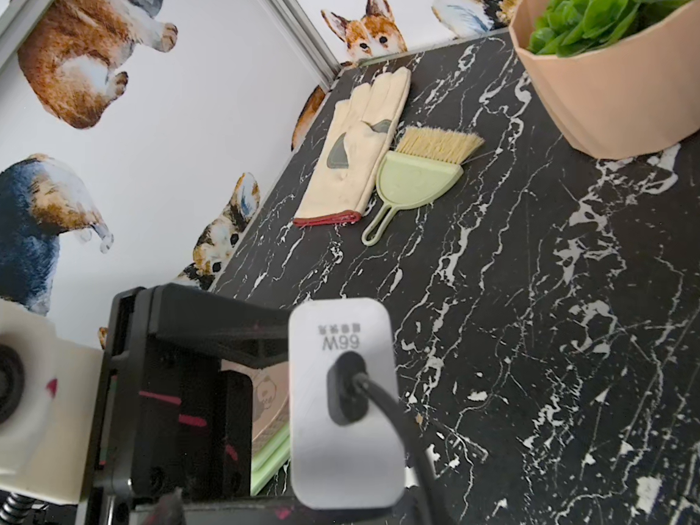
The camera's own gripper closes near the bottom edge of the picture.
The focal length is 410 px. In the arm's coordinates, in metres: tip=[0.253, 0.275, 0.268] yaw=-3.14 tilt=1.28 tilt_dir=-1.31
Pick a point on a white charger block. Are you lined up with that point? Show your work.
White charger block: at (340, 461)
Spot straight below the gripper: (316, 520)
Error right in the image ≈ 0.010 m
Error up in the image ≈ 0.010 m
Image right, in the arm's axes = (cos(yaw), sin(yaw)) = (cos(-3.14), sin(-3.14)) = (-1.000, -0.002)
Image up, in the arm's axes = (-sin(yaw), cos(yaw)) = (0.002, -1.000)
Move = error right · image right + error up · image up = 0.010 · (-1.000, -0.002) + 0.010 · (0.002, -1.000) = (-0.010, -0.010) m
Target = tip + move = (0.253, 0.275) + (-0.010, -0.010) = (0.243, 0.265) m
Distance to move = √((-0.010)² + (-0.010)²) = 0.014 m
Lined up (within 0.02 m)? 0.014 < 0.02, so yes
